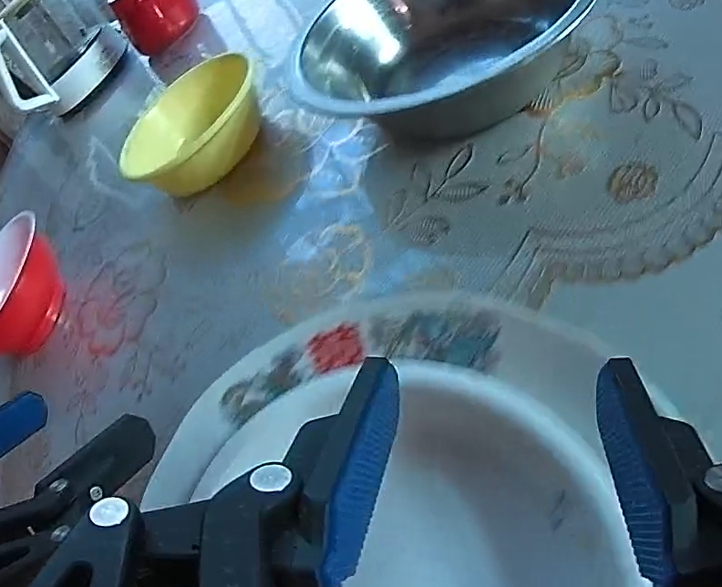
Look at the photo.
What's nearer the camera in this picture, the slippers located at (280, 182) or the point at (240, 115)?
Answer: I don't see the slippers anywhere in the frame.
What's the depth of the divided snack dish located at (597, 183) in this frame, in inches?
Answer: I don't see the divided snack dish anywhere in the frame.
